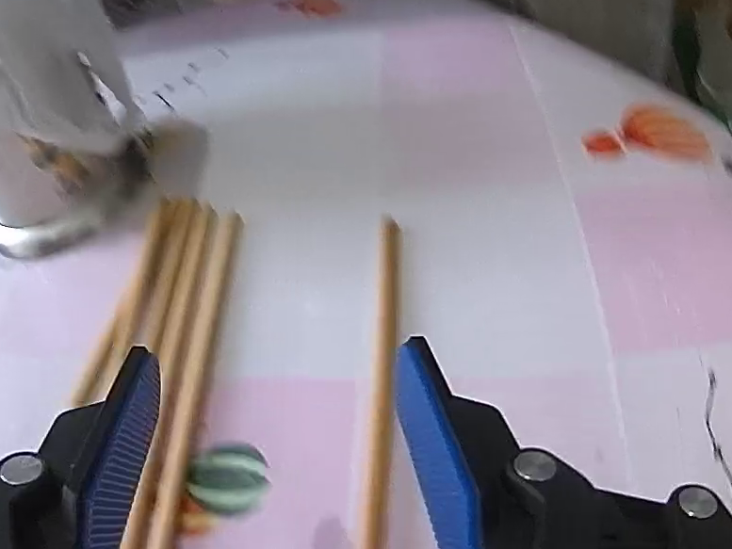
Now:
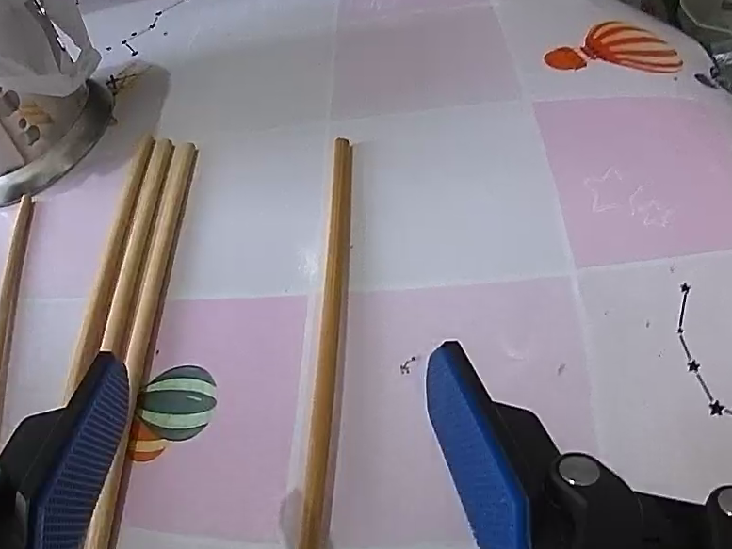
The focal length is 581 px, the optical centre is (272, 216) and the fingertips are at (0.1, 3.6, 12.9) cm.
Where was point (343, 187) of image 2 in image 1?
[391, 271]
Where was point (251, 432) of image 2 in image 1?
[302, 511]
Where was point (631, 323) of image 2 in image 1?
[663, 410]
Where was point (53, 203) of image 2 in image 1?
[89, 263]
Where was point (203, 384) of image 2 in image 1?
[254, 462]
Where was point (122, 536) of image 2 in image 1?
out of view
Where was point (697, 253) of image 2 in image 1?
[724, 343]
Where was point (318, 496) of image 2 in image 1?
out of view
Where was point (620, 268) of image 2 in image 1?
[654, 358]
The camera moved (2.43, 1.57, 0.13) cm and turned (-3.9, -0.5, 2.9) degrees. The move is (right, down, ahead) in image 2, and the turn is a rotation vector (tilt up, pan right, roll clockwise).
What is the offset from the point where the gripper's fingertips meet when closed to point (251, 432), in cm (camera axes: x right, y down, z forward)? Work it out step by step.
Match in image 1: (302, 511)
Lens distortion: too large to triangulate
Estimated depth ≈ 18.6 cm
Right of the camera ≈ -0.7 cm
Down from the camera ≈ 7.3 cm
From the fingertips = (right, down, depth) − fingertips = (-0.7, 7.3, 18.6) − (0.1, 3.6, 12.9) = (-0.8, 3.7, 5.7) cm
Would closing now pinch that exact spot? no
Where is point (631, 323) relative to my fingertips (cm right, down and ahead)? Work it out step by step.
Match in image 1: (663, 410)
Lens distortion: too large to triangulate
Estimated depth ≈ 17.0 cm
Right of the camera ≈ 12.4 cm
Down from the camera ≈ 3.7 cm
From the fingertips = (right, down, depth) − fingertips = (12.4, 3.7, 17.0) − (0.1, 3.6, 12.9) = (12.3, 0.1, 4.1) cm
Would closing now pinch that exact spot? no
